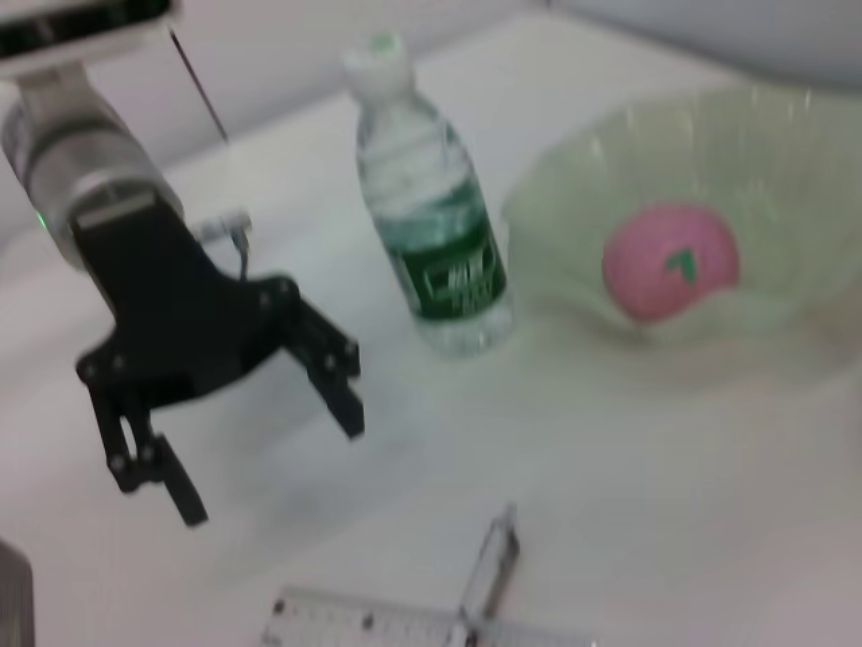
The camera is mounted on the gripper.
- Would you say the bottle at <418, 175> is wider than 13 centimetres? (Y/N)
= N
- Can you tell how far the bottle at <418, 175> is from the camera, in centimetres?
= 39.9
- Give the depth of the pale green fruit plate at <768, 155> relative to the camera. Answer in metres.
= 0.490
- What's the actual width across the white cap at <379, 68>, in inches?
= 1.2
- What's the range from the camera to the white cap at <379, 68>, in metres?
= 0.369
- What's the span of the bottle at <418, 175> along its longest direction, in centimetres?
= 17.3
